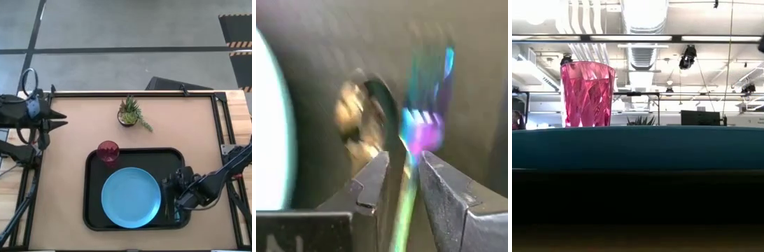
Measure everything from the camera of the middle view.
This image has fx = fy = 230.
**How far is it, along the gripper's heading, from the fingertips to the spoon located at (364, 119)? Reply in plain English.**
The forward offset of the spoon located at (364, 119) from the gripper's fingertips along the gripper's axis is 3.9cm.

**Is the fork located at (425, 126) left or right of the gripper, and by how much? Reply in plain English.**
The side offset from the fingertips to the fork located at (425, 126) works out to 1.2cm to the right.

**Which way is the spoon located at (364, 119) from the gripper, left or right? Reply in plain English.**
The spoon located at (364, 119) lies to the gripper's left.

**How far forward must the end effector still travel before its fingertips draw level with the fork located at (425, 126)? Reply in plain English.**
Along where the gripper points, the separation between its tips and the fork located at (425, 126) is 3.3cm.

